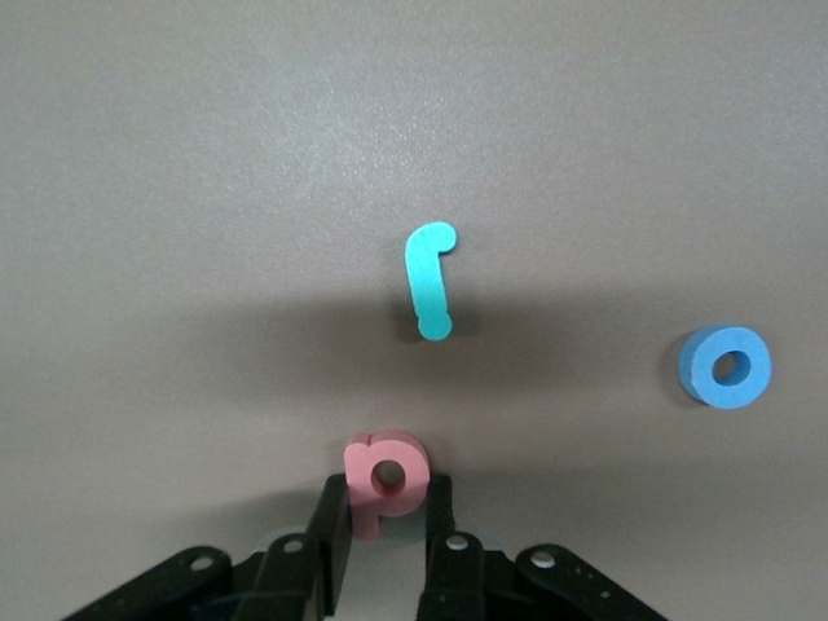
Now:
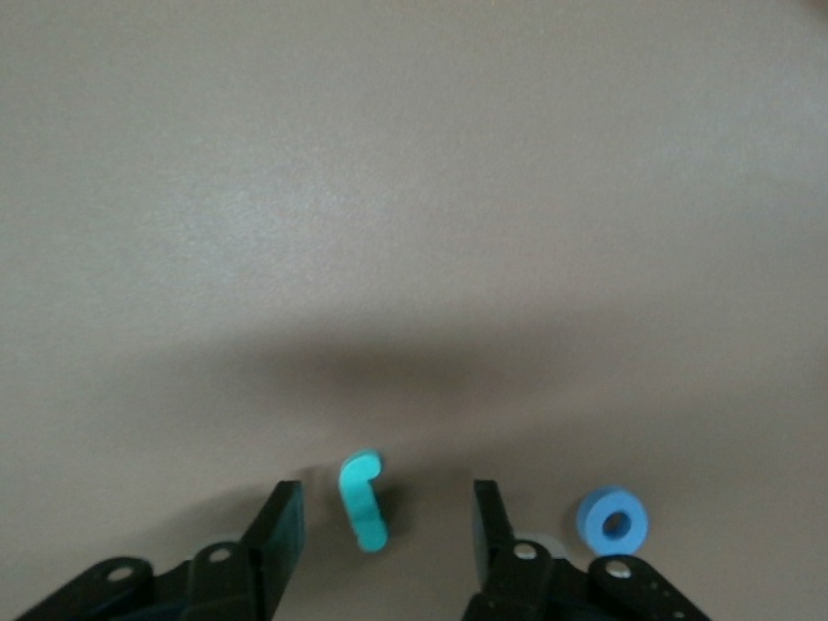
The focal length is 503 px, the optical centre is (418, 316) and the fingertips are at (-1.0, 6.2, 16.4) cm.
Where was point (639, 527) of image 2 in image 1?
[760, 373]
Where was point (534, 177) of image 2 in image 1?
out of view
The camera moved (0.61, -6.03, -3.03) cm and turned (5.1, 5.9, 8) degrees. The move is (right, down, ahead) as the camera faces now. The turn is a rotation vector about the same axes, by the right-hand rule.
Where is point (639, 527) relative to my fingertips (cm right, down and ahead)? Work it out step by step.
Same point in image 1: (760, 373)
Lens distortion: small
Without the rotation = (760, 373) rotated by (-5.1, -5.9, -8) degrees = (699, 371)
Disparity in y = 371 - 527 = -156 px
Pixels from centre = 371 - 316 = 55 px
Depth = (focal length · move down - pixels from centre · move ahead) / disparity = (503 · (-6.03) - 55 · (-3.03)) / (-156) = (-3033.09 - (-166.65)) / (-156) = -2866.44 / (-156) = 18.4 cm
Right of the camera ≈ 8.2 cm
Down from the camera ≈ 7.8 cm
Offset = (right, down, depth) - fingertips = (8.2, 7.8, 18.4) - (-1.0, 6.2, 16.4) = (9.2, 1.6, 2.0) cm
Between the fingers? no
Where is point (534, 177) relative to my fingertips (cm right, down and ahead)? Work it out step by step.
Same point in image 1: out of view, so can't triangulate
Depth by eye ≈ 18.3 cm
Right of the camera = (x - centre x) · depth / focal length = (534 - 418) · 18.3 / 503 = 4.2 cm
Down from the camera = (y - centre y) · depth / focal length = (177 - 316) · 18.3 / 503 = -5.1 cm
Offset = (right, down, depth) - fingertips = (4.2, -5.1, 18.3) - (-1.0, 6.2, 16.4) = (5.2, -11.3, 1.9) cm
Between the fingers? no
